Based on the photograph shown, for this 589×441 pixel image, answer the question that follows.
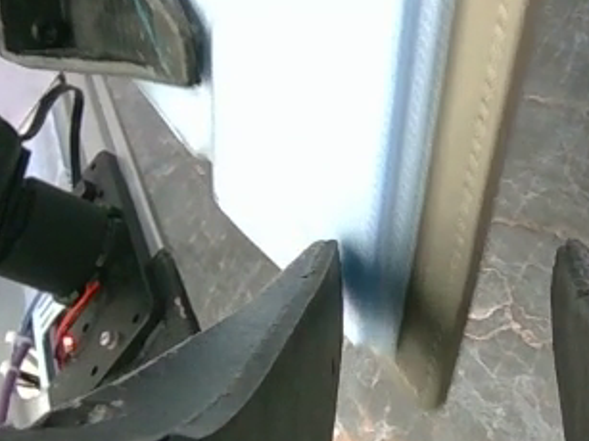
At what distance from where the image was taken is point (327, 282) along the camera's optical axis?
126 mm

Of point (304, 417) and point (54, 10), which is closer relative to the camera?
point (304, 417)

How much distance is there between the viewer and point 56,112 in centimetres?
77.9

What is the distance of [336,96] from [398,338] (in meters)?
0.043

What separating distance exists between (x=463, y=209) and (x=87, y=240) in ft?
1.457

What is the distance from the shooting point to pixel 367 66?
12.8 cm

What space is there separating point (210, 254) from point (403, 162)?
1.185 ft

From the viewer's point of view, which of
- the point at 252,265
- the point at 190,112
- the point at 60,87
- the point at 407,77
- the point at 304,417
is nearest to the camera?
the point at 304,417

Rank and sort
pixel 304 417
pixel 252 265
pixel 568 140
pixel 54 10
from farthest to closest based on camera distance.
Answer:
pixel 252 265 > pixel 568 140 > pixel 54 10 > pixel 304 417

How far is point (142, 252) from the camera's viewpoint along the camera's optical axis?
0.535 meters

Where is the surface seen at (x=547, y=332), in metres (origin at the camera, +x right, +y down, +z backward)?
(0.090, 0.040, -0.286)

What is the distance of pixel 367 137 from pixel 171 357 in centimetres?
5.1

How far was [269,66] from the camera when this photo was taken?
0.520 feet

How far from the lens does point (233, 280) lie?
17.96 inches

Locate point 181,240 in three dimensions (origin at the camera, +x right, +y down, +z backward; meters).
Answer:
(-0.064, 0.011, -0.516)

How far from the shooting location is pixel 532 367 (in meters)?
0.286

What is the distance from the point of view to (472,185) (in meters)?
0.119

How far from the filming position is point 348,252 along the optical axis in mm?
148

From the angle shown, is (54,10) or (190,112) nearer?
(190,112)

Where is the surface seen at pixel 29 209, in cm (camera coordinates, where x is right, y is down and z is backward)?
(-15.0, -0.8, -52.2)

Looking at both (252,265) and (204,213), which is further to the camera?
(204,213)

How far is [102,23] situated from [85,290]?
0.350m

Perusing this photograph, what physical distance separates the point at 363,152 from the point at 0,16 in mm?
138
